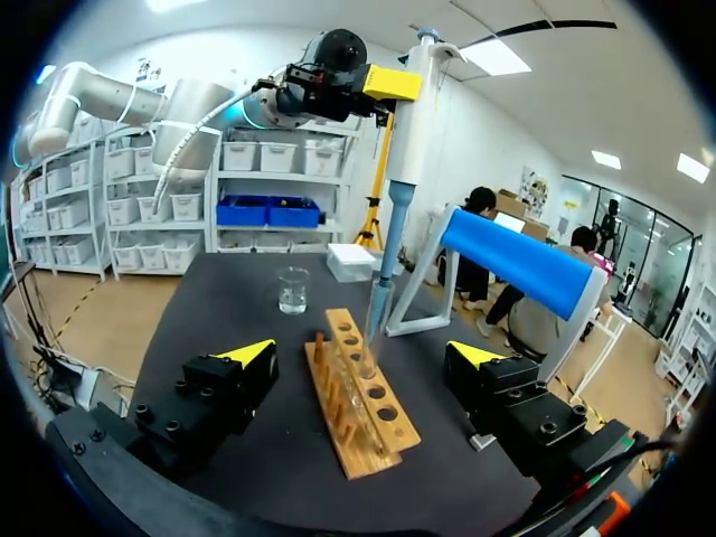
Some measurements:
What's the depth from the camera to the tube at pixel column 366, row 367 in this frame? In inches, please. Approximately 10.1 inches
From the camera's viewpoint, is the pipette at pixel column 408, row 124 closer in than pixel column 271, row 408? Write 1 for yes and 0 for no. 1
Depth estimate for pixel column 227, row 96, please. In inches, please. Approximately 8.8 inches
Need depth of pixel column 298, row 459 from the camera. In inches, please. Approximately 7.8 inches
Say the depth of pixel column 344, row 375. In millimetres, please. Approximately 304 millimetres
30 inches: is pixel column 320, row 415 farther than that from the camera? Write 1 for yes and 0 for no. 0
